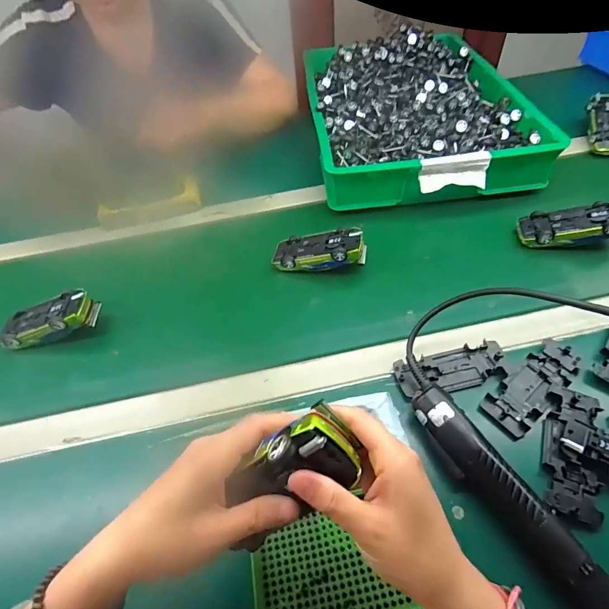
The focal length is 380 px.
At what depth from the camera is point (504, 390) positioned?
39.8cm

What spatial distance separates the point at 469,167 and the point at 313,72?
17.37 inches

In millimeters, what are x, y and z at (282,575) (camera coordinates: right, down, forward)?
(-18, 222, 307)

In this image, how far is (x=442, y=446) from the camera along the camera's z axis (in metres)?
0.350

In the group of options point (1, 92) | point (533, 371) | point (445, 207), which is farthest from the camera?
point (1, 92)

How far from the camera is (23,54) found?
0.732 m

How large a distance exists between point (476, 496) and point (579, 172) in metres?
0.588

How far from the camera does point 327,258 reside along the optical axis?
51.2cm

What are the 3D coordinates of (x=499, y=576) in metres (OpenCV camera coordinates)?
(0.157, 0.219, 0.302)

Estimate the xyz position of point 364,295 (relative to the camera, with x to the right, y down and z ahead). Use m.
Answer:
(0.085, -0.013, 0.540)

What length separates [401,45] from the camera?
76.2cm

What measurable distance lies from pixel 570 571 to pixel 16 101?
111.6 centimetres

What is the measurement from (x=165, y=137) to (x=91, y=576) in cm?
84.7

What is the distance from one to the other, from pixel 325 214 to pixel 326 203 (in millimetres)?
23

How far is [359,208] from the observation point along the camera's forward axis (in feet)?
2.017

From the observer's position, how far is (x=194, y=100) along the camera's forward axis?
813 mm

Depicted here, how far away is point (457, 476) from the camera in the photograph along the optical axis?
33.9 centimetres

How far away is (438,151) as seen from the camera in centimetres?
62.2

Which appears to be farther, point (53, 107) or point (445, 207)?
point (53, 107)

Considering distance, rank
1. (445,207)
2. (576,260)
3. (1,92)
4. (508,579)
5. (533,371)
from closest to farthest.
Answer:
(508,579)
(533,371)
(576,260)
(445,207)
(1,92)

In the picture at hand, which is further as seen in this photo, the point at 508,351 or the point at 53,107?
the point at 53,107

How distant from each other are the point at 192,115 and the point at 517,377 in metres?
0.807

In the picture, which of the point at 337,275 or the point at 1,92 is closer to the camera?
the point at 337,275
